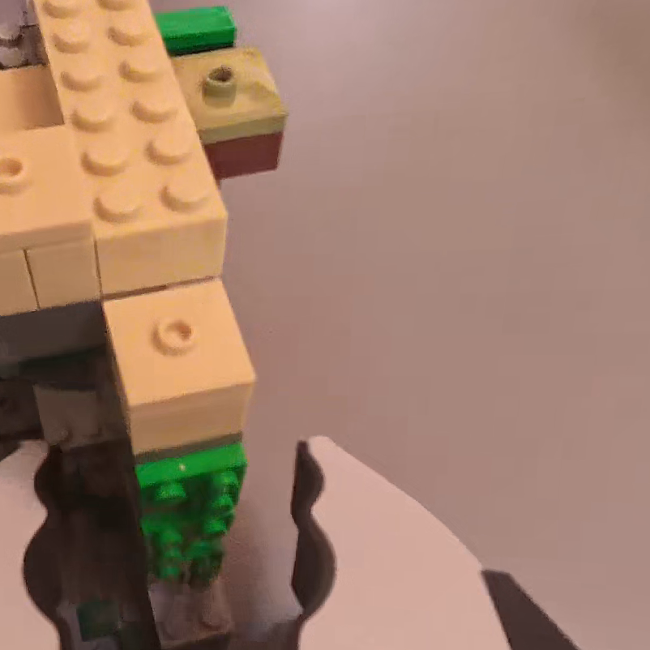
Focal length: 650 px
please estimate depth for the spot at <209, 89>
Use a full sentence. The estimated depth of the spot at <209, 89> from the camera is 10.5 cm.
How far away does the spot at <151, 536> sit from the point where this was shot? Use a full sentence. The spot at <151, 536> appears at a camera distance of 10.4 cm.
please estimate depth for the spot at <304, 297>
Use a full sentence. Measured from the camera, the spot at <304, 297> is 20.7 cm away.
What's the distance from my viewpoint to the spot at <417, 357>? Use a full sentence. The estimated depth of the spot at <417, 357> from the camera is 20.1 cm.
